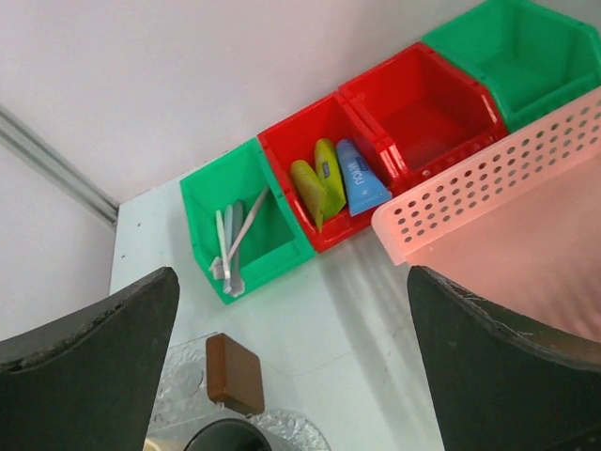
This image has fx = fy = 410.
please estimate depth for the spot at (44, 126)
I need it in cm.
approximately 61.1 centimetres

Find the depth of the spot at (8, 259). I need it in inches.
approximately 20.4 inches

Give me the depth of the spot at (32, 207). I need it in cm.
approximately 58.9 centimetres

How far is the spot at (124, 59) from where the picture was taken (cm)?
approximately 56.4 centimetres

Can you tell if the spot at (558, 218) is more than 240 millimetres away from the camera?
yes

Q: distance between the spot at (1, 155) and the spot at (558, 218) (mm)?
approximately 716 millimetres

